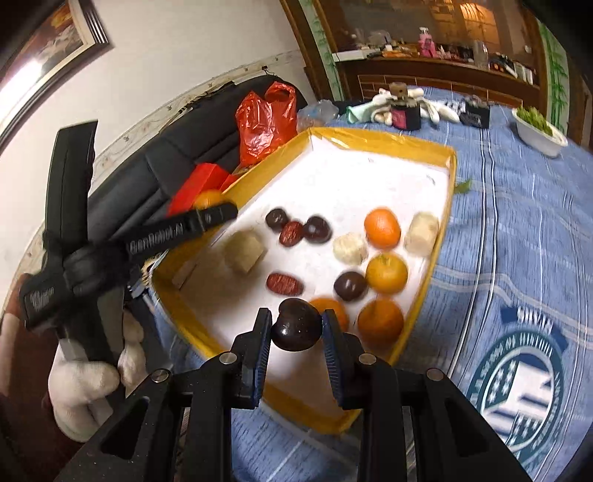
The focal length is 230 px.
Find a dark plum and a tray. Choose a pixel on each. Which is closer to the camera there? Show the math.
Dark plum: pixel (296, 325), depth ≈ 11.3 cm
Tray: pixel (370, 139), depth ≈ 27.8 cm
Depths: 11.3 < 27.8
Closer to the camera: dark plum
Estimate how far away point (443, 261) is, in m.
0.17
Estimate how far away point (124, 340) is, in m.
0.11
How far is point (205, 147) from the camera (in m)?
0.98
